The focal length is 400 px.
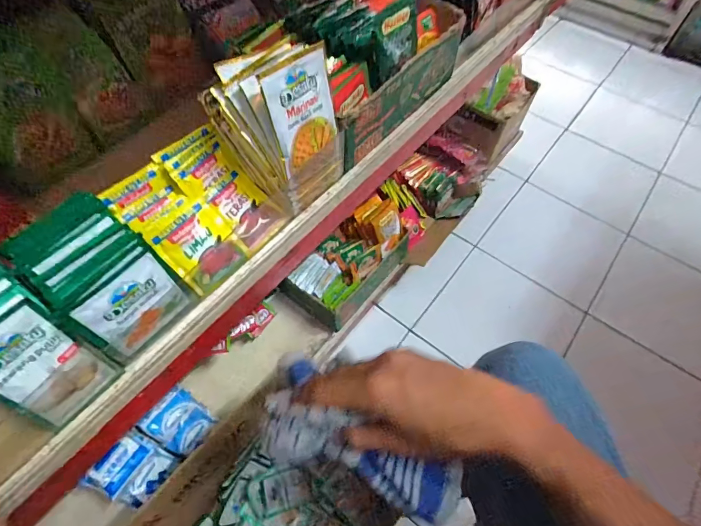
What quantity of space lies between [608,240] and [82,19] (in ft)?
3.715

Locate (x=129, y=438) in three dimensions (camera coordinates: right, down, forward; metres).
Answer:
(-0.344, 0.273, 0.627)

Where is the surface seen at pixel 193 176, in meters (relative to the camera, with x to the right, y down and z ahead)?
(-0.158, -0.087, 0.406)

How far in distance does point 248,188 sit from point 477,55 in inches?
16.60

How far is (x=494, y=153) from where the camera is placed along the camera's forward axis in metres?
1.023

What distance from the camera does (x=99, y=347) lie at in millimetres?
325

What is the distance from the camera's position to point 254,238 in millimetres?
433

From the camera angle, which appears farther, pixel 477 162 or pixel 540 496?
pixel 477 162

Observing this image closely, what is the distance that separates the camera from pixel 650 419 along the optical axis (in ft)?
2.990

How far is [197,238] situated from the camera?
38.9 cm

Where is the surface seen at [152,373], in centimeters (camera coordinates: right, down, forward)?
(-18.0, 10.1, 36.7)

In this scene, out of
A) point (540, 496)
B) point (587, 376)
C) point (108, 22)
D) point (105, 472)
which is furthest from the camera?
point (587, 376)

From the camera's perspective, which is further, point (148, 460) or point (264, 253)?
point (148, 460)

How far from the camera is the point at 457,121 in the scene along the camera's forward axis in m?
1.022

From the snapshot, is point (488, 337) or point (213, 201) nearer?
point (213, 201)

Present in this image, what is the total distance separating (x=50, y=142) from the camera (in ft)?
1.501

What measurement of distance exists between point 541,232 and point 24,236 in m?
1.128

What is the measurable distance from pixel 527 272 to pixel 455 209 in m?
0.378

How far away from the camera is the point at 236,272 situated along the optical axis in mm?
405

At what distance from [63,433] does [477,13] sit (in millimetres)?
691

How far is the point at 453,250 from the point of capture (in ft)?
3.751

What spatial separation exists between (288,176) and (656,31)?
1.724m

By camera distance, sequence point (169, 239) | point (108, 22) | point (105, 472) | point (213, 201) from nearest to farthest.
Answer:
point (169, 239) → point (213, 201) → point (108, 22) → point (105, 472)
